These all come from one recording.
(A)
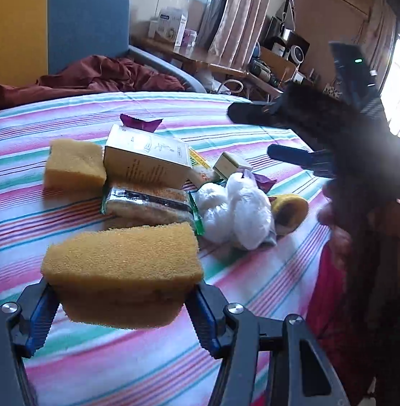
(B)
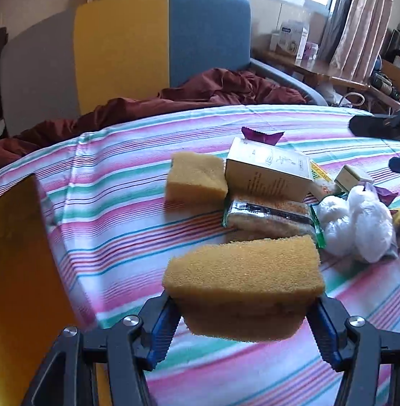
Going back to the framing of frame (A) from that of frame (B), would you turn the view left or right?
right

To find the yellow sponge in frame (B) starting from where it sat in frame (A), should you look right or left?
right

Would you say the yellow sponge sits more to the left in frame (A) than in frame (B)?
yes

